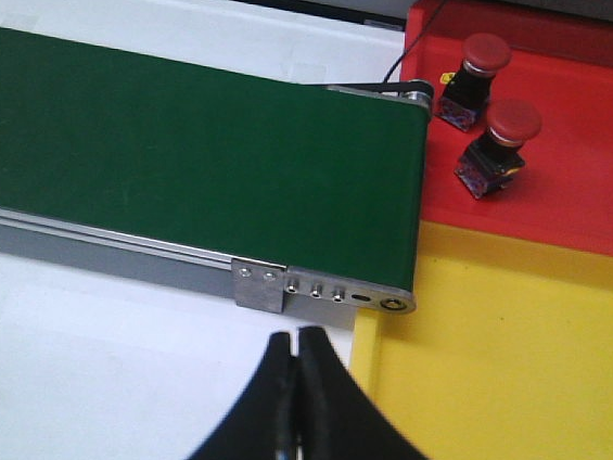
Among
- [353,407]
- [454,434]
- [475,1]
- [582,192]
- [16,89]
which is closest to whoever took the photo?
[353,407]

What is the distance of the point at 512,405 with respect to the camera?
0.36 metres

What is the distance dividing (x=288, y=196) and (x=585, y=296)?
23.4 centimetres

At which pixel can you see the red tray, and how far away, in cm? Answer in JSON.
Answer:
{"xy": [589, 163], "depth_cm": 46.7}

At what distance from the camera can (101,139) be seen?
35.5cm

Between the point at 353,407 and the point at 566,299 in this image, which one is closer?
the point at 353,407

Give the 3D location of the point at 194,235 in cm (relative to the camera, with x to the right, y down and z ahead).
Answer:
(-6.8, 0.4, 32.5)

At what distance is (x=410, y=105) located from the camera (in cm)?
39.2

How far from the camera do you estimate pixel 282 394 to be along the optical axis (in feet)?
0.28

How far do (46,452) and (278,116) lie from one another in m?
0.26

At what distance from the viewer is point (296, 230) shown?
13.09 inches

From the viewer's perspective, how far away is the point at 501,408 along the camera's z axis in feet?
1.16

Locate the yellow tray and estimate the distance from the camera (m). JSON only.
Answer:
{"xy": [502, 391], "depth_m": 0.360}

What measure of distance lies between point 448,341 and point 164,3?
0.41 m

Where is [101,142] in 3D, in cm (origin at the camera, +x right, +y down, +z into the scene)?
(-13.7, -5.8, 35.4)

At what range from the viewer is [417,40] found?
486 millimetres

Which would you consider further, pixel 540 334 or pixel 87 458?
pixel 540 334

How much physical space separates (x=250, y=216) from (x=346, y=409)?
26.0cm

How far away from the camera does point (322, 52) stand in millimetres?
513
